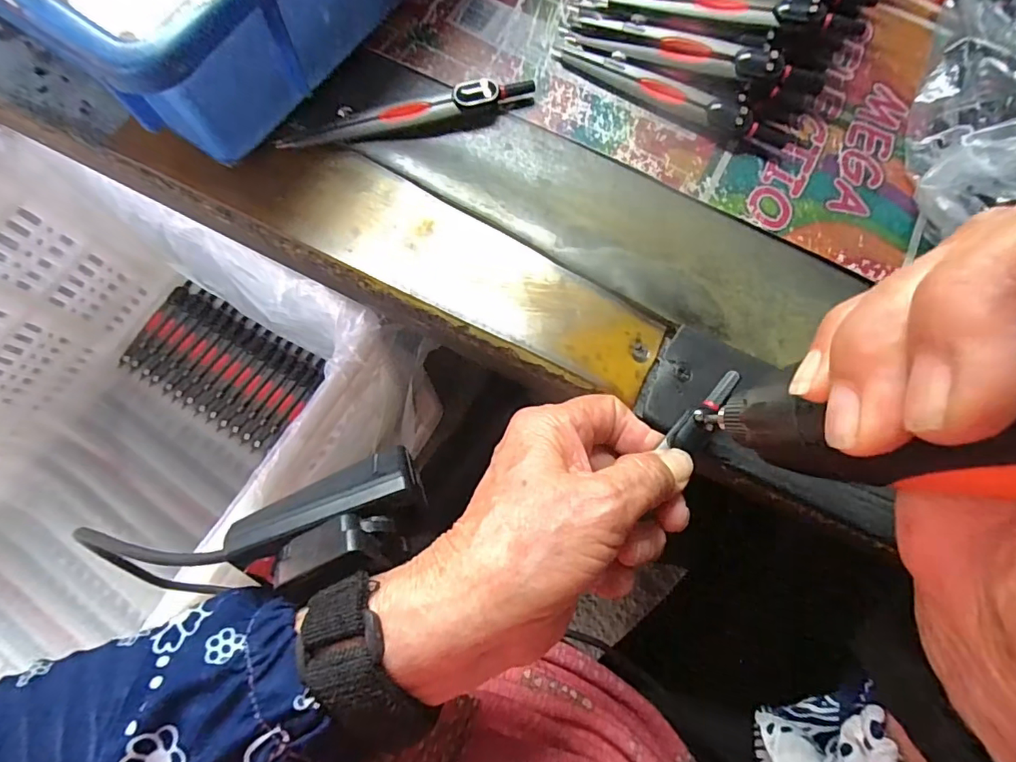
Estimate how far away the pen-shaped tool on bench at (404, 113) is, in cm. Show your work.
Endpoints: (274, 142), (536, 85)
Physical span: about 13.7 cm
Apparent span = sqrt((536 - 274)^2 + (142 - 85)^2) = 268 px
Focal length: about 500 px
Depth = focal length * physical span / apparent span = 500 * 13.7 / 268 = 25.6 cm
